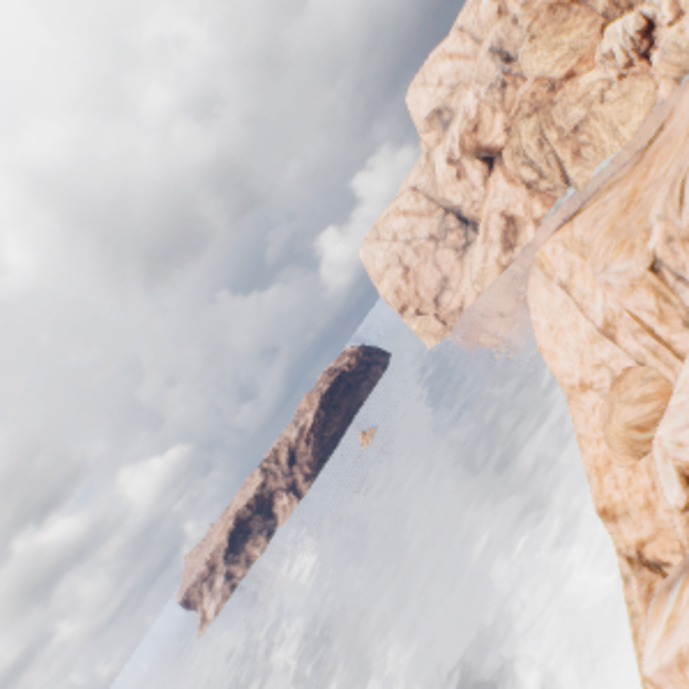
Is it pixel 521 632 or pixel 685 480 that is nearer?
pixel 685 480

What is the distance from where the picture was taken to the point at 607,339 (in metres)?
30.6

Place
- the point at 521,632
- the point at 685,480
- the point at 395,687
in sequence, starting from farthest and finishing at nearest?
the point at 395,687 > the point at 521,632 > the point at 685,480

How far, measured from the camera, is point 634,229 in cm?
2396

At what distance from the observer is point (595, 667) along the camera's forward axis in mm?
42858

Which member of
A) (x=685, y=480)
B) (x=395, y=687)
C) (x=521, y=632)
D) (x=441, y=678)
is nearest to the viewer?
(x=685, y=480)

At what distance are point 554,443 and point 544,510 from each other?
31.6ft

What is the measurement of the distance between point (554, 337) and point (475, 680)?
33.6 meters

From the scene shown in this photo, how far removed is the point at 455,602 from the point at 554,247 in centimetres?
4610

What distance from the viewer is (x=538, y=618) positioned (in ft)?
173

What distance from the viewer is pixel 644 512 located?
112 feet

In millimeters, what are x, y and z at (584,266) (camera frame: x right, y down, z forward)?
(10280, -3257, 30262)

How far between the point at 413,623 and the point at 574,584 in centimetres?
2779

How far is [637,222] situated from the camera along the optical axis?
24.1 metres

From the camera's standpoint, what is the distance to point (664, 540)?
34029 mm

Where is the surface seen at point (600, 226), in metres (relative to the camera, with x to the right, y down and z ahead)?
(9.62, -4.31, 26.57)

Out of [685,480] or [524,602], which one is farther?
[524,602]

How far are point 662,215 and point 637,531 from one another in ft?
65.1

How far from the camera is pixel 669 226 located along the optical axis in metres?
21.4

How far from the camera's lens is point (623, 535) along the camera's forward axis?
36.3m

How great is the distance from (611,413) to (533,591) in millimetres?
29518

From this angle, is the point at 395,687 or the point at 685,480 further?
the point at 395,687

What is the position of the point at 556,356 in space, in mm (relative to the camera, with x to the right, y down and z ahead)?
(10602, 611, 35137)
